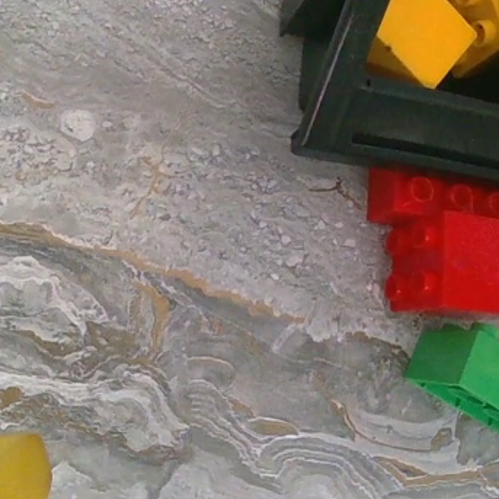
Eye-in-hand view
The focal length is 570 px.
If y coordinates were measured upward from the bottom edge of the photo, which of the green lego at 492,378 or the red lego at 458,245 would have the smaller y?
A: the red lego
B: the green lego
B
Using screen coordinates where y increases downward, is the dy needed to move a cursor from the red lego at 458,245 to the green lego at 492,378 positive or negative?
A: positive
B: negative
A
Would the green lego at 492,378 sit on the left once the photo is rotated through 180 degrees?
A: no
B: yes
B
